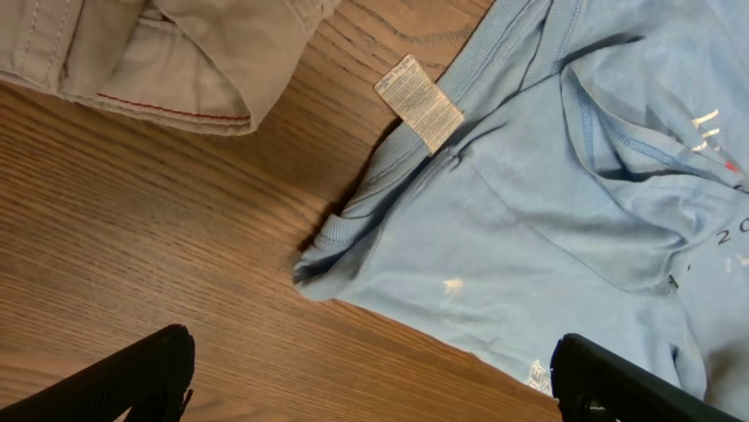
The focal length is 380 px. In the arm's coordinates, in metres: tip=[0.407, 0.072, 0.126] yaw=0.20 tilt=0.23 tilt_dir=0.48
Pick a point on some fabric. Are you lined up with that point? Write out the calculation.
Fabric: pixel (183, 63)
Going straight down, the gripper lands at: (324, 183)
Error right in the picture ≈ -0.052 m
Error up in the picture ≈ 0.064 m
Picture right, in the arm's axes = (cos(yaw), sin(yaw)) = (cos(0.20), sin(0.20)) = (0.980, 0.199)
Picture up, in the arm's axes = (-sin(yaw), cos(yaw)) = (-0.199, 0.980)
Move = error right × picture right + error up × picture up = -0.052 × (0.980, 0.199) + 0.064 × (-0.199, 0.980) = (-0.064, 0.052) m
Goal = tip + move = (0.407, 0.072) + (-0.064, 0.052) = (0.343, 0.124) m
Length of the move = √((-0.064)² + 0.052²) = 0.082 m
Lined up (within 0.02 m)? 0.082 ≥ 0.02, so no
